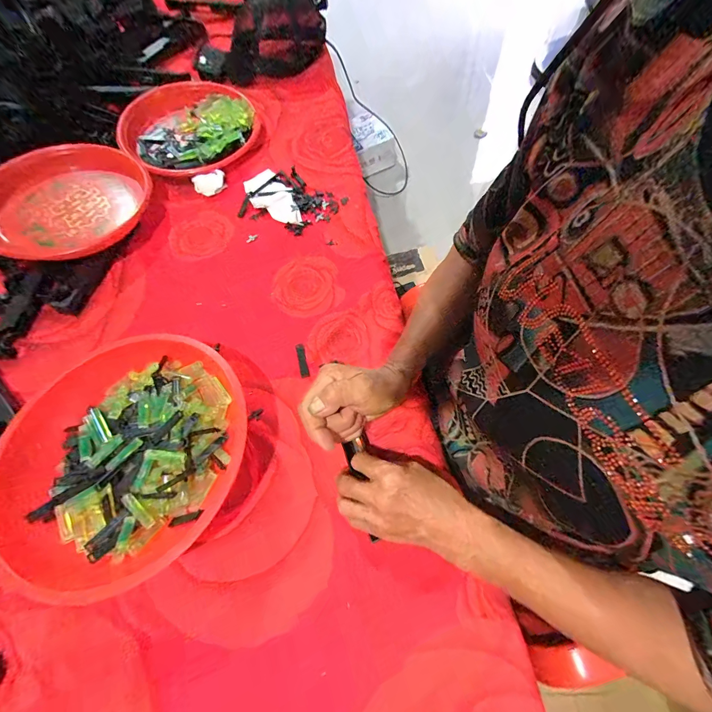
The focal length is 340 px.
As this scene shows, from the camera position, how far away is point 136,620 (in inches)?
12.57

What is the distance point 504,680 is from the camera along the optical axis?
280 millimetres

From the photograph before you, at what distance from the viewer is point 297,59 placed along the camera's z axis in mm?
845

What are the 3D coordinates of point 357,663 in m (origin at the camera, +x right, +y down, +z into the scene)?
(0.002, 0.262, 0.290)

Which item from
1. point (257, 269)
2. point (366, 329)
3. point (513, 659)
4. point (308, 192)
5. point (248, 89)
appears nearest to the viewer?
point (513, 659)

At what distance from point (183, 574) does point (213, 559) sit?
0.097ft

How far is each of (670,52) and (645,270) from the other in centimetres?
11.0

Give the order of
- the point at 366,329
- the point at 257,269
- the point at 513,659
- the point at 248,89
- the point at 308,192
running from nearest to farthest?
the point at 513,659 < the point at 366,329 < the point at 257,269 < the point at 308,192 < the point at 248,89

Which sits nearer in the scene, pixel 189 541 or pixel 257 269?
pixel 189 541

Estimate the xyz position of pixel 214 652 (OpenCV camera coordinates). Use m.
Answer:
(-0.127, 0.265, 0.305)

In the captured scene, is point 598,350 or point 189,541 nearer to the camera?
point 598,350

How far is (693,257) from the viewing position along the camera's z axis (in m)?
0.144

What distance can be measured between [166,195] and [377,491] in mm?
616

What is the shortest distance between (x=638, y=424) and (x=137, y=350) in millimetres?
464

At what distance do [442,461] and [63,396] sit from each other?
42.9 centimetres

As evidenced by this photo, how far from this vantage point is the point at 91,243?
546 millimetres

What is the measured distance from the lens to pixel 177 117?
692 mm

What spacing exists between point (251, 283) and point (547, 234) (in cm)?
40.4

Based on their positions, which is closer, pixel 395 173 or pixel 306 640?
pixel 306 640

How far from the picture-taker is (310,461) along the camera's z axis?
38.4cm

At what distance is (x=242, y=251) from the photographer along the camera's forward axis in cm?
55.1

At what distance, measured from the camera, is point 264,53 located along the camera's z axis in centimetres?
76.1

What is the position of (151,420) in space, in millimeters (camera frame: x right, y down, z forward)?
(-230, 72, 384)
